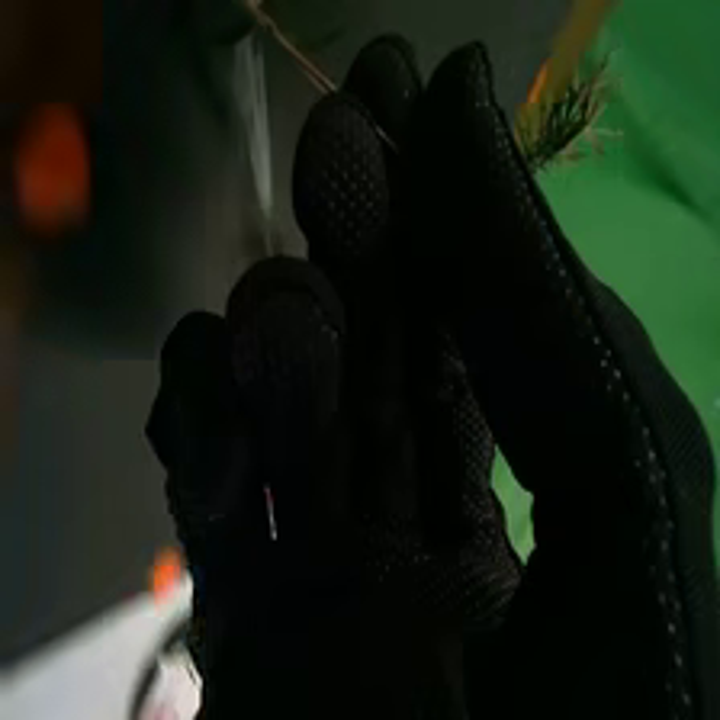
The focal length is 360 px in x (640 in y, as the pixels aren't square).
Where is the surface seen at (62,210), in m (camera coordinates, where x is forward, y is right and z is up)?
(0.085, -0.071, 0.020)

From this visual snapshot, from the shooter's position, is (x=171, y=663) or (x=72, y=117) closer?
(x=72, y=117)

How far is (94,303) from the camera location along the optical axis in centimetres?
10.0

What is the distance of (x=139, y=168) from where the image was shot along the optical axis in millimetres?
94

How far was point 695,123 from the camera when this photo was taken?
1.039m

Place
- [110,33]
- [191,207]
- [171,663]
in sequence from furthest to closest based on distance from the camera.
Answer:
1. [171,663]
2. [191,207]
3. [110,33]

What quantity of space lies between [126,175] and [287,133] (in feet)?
0.166

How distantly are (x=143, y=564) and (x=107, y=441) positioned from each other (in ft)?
0.193

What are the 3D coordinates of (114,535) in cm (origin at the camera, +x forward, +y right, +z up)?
(14.4, -10.0, -4.0)

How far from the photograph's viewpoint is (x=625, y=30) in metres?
1.051

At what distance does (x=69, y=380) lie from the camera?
0.105 metres

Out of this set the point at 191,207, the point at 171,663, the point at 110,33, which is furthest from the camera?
the point at 171,663

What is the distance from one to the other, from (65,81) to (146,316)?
0.047 metres

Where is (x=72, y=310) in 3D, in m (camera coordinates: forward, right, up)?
(0.097, -0.078, 0.007)

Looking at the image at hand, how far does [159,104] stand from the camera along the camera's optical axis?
9.1 centimetres

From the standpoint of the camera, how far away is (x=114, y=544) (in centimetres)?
14.6

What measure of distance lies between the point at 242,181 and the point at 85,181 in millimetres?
44

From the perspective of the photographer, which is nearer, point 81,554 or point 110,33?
point 110,33

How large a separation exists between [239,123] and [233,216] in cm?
1.9

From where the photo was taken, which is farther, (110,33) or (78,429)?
(78,429)

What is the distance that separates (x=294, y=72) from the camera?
119 millimetres

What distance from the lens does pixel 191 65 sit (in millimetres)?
94
